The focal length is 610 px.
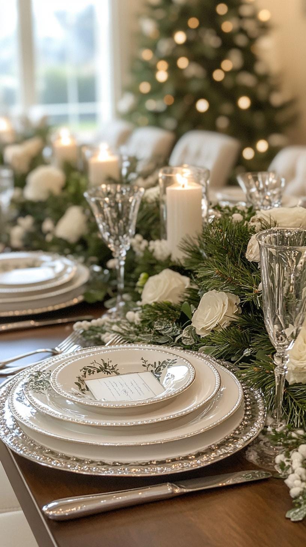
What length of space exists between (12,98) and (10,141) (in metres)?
2.91

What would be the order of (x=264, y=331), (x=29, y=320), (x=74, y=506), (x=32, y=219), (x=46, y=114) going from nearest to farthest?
1. (x=74, y=506)
2. (x=264, y=331)
3. (x=29, y=320)
4. (x=32, y=219)
5. (x=46, y=114)

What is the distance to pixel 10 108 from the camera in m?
5.63

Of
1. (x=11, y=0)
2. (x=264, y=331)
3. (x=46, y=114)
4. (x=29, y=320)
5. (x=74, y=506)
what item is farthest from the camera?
(x=11, y=0)

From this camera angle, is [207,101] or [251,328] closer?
[251,328]

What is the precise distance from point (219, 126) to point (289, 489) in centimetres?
419

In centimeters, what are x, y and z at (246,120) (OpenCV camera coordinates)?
(68, -112, 448)

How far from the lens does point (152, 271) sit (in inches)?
43.3

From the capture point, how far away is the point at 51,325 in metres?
1.12

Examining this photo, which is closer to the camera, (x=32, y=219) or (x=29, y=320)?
(x=29, y=320)

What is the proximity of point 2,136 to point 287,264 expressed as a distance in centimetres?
266

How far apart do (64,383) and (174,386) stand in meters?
0.13

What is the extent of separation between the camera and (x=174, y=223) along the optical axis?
1.06 metres

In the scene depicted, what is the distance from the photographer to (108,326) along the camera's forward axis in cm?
98

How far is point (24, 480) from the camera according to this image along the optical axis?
2.05 feet

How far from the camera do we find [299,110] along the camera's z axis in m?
4.80

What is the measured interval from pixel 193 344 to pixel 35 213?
116 centimetres

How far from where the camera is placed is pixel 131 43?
568 cm

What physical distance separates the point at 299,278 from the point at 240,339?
0.19 m

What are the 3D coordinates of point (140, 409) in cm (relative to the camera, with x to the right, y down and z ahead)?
(-1, 14, 65)

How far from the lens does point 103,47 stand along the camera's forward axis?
577cm

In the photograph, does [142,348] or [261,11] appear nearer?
[142,348]

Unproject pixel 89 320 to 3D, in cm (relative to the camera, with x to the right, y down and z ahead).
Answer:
(-12, 9, 114)
